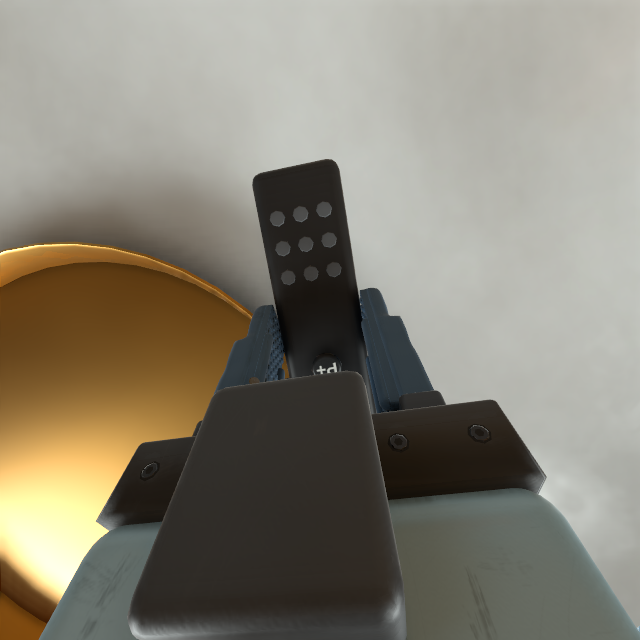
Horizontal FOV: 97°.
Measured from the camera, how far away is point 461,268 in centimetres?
23.3

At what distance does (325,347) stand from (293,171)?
90 millimetres

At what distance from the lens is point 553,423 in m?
0.247

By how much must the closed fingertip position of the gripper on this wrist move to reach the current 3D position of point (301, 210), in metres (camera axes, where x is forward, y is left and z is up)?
(-0.017, 0.009, 0.054)

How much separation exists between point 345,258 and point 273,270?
38mm

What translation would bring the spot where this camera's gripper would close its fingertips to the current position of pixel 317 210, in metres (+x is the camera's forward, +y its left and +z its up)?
(-0.017, 0.001, 0.054)

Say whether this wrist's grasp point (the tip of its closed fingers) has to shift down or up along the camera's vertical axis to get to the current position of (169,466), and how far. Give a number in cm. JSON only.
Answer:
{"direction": "down", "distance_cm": 3.7}

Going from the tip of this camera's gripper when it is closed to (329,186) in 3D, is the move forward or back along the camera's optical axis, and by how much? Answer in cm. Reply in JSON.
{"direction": "back", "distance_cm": 1.9}

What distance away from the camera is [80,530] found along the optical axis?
29.2 cm

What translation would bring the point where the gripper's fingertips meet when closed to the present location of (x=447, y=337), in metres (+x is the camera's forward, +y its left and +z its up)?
(0.084, -0.109, -0.016)

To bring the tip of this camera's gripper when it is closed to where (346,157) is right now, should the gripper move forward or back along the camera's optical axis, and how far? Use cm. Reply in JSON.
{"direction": "forward", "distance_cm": 6.8}

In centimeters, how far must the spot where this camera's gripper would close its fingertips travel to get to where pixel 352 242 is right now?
10.3

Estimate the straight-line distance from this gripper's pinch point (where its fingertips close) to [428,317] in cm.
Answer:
12.3

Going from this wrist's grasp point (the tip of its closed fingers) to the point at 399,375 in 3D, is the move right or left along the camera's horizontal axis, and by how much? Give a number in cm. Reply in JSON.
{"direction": "right", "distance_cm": 2.6}

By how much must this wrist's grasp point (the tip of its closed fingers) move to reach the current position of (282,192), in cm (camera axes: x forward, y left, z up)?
(-1.7, 1.9, 6.3)

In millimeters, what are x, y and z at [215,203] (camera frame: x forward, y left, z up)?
(238, 88, 98)

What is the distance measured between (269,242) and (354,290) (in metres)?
0.050

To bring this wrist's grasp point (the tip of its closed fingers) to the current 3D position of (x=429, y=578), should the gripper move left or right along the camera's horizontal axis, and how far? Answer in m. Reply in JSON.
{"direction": "right", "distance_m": 0.017}

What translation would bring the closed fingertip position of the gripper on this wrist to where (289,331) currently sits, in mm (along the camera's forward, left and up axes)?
(-7, 16, -7)

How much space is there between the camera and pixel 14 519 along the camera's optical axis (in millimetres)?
295
